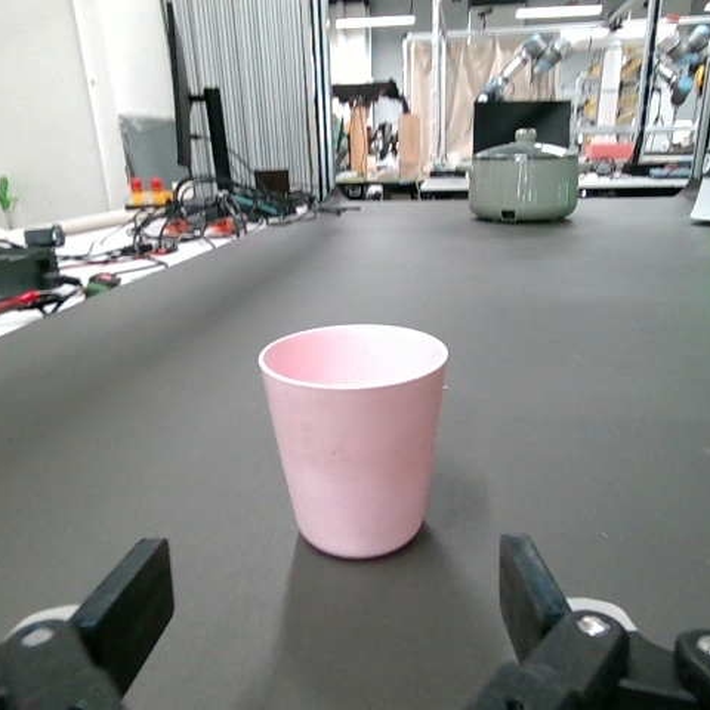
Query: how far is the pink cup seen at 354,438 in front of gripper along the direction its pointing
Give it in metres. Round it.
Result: 0.05 metres.
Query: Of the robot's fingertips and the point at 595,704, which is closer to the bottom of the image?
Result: The point at 595,704.
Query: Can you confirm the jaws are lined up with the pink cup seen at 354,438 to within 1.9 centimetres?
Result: No.
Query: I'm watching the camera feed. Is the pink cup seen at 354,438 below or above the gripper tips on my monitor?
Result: Above.
